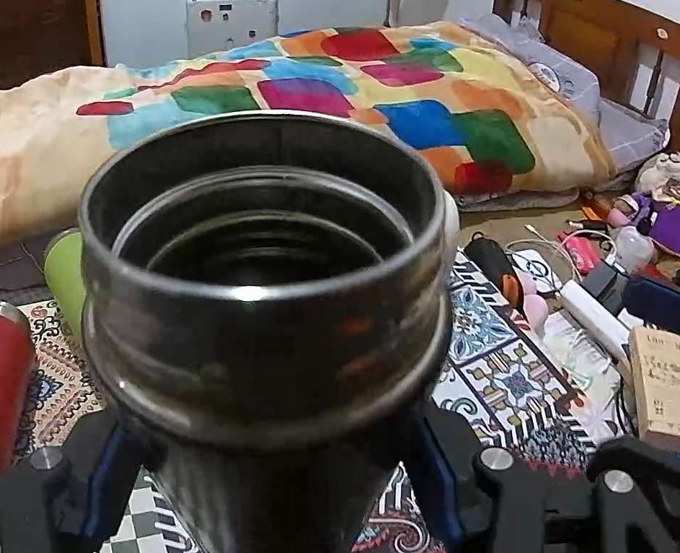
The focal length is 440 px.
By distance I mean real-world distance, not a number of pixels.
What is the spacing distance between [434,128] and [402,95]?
0.382ft

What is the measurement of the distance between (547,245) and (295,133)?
0.802 m

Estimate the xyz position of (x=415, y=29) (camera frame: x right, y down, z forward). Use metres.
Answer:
(0.264, -0.769, 1.235)

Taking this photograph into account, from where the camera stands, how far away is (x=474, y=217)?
2.699ft

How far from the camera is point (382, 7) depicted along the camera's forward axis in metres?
2.032

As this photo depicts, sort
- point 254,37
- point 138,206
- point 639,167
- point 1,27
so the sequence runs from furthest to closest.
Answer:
point 1,27
point 254,37
point 639,167
point 138,206

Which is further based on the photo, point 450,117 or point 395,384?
point 450,117

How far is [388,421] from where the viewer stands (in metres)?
0.070

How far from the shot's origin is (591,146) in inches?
34.87

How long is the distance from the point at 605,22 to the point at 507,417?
4.539ft

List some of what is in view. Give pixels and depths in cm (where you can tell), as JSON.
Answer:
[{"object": "box", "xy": [670, 393]}, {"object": "black steel cup", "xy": [266, 299], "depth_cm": 5.0}]

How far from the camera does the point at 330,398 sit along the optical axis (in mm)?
63

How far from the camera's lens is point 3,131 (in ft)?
1.713

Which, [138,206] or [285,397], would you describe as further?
[138,206]

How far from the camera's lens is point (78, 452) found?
2.82 inches

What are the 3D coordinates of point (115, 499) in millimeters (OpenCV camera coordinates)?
(-42, 44, 71)

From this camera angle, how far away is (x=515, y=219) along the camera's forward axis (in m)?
0.840

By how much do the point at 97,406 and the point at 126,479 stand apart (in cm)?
20.9
